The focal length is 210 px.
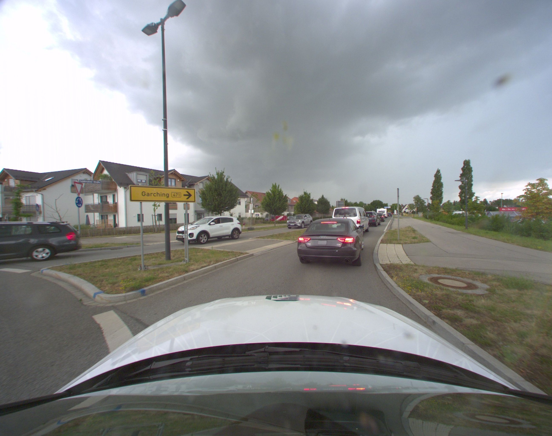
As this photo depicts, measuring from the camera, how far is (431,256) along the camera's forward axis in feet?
21.7

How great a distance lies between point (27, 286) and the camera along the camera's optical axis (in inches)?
195

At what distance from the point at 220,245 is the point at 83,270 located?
5716mm

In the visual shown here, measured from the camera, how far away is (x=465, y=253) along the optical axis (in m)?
6.94

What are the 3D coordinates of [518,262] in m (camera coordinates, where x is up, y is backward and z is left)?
(-1.22, -5.64, -6.51)

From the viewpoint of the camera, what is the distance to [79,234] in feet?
28.8

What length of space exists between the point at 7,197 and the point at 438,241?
54.3m

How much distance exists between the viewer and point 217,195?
22.7 meters

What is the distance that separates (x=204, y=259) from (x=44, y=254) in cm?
643

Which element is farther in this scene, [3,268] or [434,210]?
[434,210]

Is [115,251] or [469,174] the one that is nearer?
[115,251]

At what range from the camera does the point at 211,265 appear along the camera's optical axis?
248 inches

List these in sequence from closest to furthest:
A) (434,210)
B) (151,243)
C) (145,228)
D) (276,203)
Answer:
(151,243), (145,228), (276,203), (434,210)

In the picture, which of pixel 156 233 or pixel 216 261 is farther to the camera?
pixel 156 233

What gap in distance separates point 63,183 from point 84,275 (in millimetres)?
39026

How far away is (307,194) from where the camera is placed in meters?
43.9

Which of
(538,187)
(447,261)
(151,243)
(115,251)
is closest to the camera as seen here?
(447,261)

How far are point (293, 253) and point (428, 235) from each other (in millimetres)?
9688

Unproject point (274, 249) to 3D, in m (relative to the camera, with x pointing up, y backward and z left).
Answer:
(-1.51, -9.61, 0.25)

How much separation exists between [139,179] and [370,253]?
32572mm

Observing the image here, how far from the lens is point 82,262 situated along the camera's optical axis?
7.70 metres

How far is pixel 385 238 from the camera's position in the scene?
11.1m

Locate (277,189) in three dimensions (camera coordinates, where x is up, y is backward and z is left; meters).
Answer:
(4.38, -33.71, 0.44)
